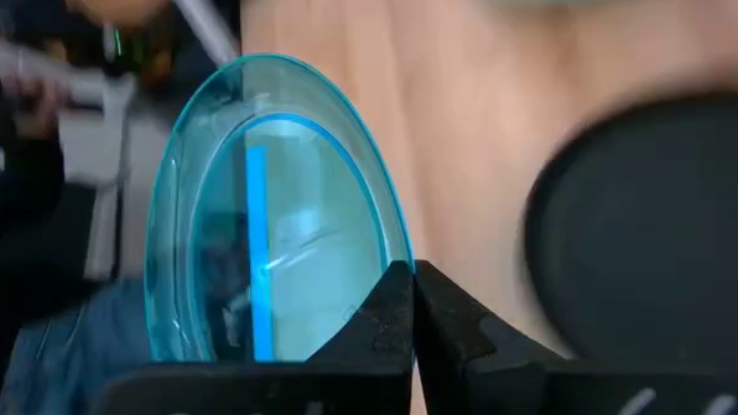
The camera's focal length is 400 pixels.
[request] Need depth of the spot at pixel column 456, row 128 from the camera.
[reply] 13.0 inches.
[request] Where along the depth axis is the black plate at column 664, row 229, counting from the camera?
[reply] 9.4 inches.
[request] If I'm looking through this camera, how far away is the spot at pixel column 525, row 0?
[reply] 12.6 inches.
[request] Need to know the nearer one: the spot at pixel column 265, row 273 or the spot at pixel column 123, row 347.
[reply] The spot at pixel column 265, row 273.
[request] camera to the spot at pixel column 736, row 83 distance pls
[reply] 9.4 inches.
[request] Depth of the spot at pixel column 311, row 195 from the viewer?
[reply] 5.7 inches.
